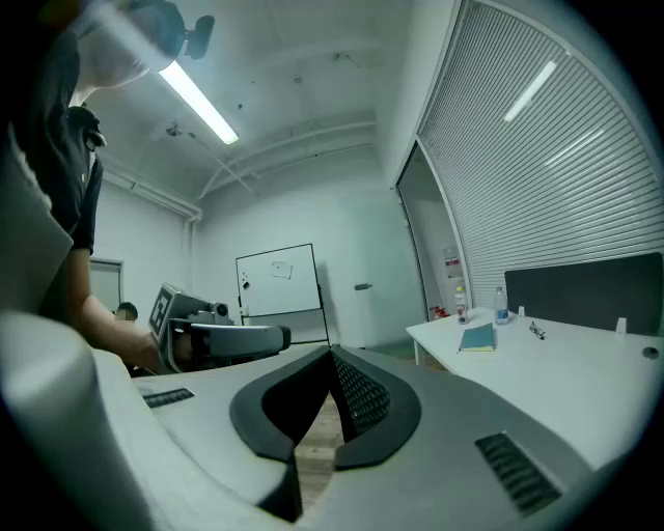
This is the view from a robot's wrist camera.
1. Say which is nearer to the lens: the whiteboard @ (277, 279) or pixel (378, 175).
Checking the whiteboard @ (277, 279) against pixel (378, 175), the one with less depth is the whiteboard @ (277, 279).
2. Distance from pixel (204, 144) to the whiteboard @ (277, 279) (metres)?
Between the whiteboard @ (277, 279) and pixel (204, 144), the distance is 2.28 m.
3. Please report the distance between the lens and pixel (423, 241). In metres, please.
Pixel (423, 241) appears at a camera distance of 2.21 m.
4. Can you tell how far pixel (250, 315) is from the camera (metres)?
The camera sees pixel (250, 315) at a depth of 2.03 m.
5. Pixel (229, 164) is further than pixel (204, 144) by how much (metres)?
The range offset of pixel (229, 164) beyond pixel (204, 144) is 0.61 m.
